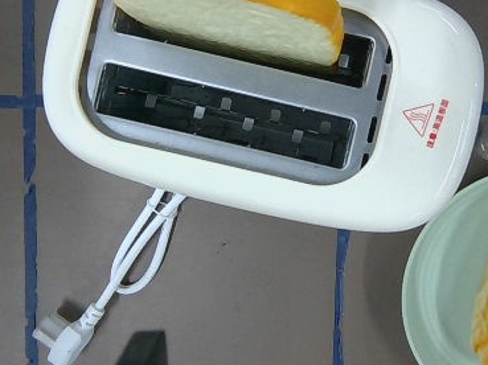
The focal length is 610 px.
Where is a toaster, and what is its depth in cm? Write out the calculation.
Location: (356, 144)
Edge pixels: (51, 33), (475, 131)
Apparent size = sqrt((475 - 51)**2 + (131 - 33)**2) = 435 px
Real size ~ 21.8 cm
Distance = focal length * real size / apparent size = 610 * 21.8 / 435 = 30.6 cm
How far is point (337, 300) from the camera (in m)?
0.48
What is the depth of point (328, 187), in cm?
30.4
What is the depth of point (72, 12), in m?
0.30
